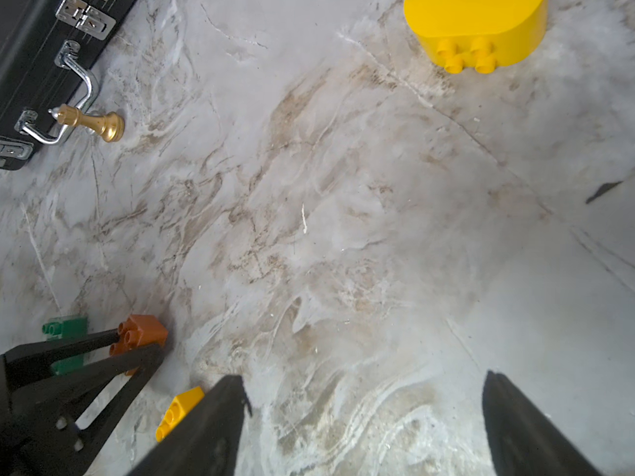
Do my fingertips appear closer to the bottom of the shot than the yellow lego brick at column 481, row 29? Yes.
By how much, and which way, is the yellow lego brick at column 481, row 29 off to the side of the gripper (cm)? About 4.9 cm right, I think.
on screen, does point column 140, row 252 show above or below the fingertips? In the picture, point column 140, row 252 is above the fingertips.
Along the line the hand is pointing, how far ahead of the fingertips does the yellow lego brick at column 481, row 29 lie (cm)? About 9.8 cm.
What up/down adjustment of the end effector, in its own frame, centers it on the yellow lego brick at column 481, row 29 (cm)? You'd move 8.7 cm up.
